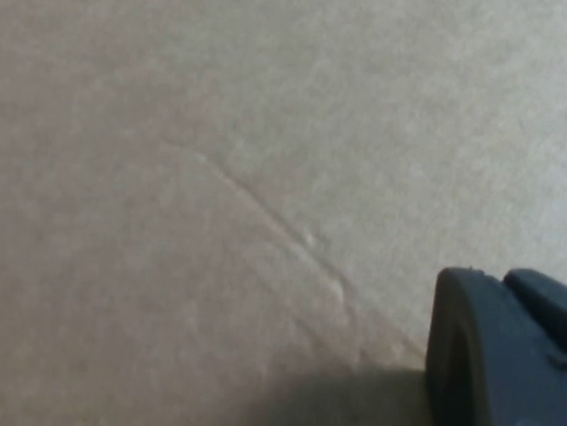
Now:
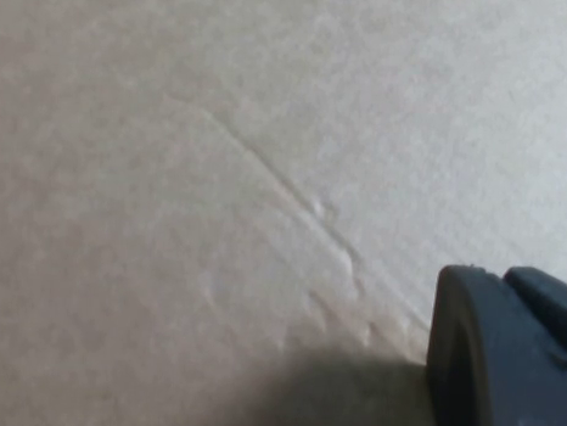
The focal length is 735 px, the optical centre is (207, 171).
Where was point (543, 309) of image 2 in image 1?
on the gripper
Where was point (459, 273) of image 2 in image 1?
on the gripper
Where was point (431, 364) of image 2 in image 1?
on the gripper
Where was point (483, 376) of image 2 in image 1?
on the gripper
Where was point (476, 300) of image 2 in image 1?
on the gripper
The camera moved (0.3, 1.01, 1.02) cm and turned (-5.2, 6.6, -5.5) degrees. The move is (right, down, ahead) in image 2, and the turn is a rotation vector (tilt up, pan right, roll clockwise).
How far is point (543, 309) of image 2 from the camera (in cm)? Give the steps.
Same point in image 1: it moves with the camera, so can't triangulate
Depth ≈ 9.9 cm
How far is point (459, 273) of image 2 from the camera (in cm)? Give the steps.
Same point in image 1: it moves with the camera, so can't triangulate
Depth ≈ 11.2 cm
